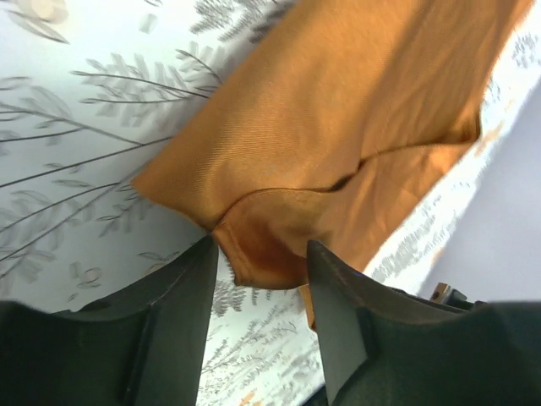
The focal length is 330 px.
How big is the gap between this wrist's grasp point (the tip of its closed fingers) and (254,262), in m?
0.01

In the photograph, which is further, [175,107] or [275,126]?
[275,126]

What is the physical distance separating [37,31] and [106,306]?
0.210 ft

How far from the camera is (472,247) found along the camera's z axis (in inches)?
22.96

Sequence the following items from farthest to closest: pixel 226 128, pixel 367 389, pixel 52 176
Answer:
1. pixel 226 128
2. pixel 52 176
3. pixel 367 389

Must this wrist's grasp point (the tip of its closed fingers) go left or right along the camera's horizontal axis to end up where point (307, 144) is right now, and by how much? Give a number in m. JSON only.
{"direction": "right", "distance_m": 0.020}

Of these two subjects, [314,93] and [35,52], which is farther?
[314,93]

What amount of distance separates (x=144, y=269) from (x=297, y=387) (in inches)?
13.10

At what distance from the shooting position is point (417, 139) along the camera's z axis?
0.25 m

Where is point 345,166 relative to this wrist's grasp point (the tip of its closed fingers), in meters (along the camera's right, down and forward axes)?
(0.047, -0.040, 0.036)

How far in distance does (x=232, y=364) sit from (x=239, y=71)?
7.88 inches

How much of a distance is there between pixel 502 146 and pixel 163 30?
0.57 metres

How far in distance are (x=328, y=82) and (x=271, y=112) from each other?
1.25 inches

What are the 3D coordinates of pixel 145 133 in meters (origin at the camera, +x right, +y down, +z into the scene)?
(-0.037, -0.023, 0.104)

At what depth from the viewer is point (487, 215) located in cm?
55.1

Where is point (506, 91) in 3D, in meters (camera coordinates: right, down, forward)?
(0.267, -0.125, 0.359)

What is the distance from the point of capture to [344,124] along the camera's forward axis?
158 mm

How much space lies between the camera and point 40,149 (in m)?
0.09

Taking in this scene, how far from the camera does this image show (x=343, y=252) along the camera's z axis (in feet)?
0.76

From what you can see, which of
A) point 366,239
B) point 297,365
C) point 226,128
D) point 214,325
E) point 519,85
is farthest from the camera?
point 519,85

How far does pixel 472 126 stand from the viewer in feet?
0.97

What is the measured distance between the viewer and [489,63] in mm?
272

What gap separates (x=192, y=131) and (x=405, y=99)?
0.15m

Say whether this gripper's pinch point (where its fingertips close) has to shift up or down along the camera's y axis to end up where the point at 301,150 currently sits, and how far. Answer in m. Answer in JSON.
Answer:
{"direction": "up", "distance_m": 0.042}

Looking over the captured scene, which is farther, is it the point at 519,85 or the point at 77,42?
the point at 519,85

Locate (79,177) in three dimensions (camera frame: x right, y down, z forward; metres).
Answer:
(-0.054, -0.008, 0.097)

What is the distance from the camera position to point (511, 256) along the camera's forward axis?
544 millimetres
